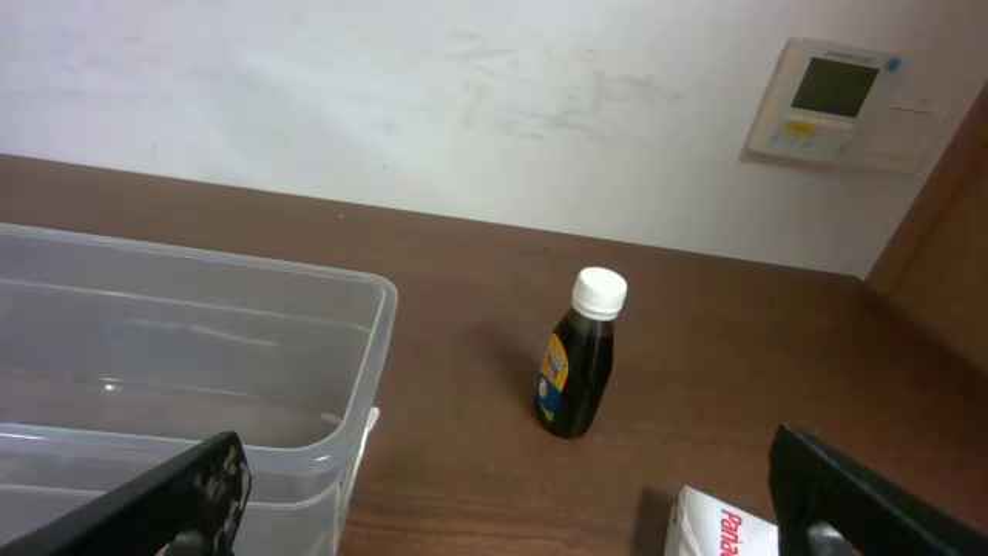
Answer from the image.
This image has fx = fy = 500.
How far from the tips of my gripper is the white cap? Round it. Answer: 21cm
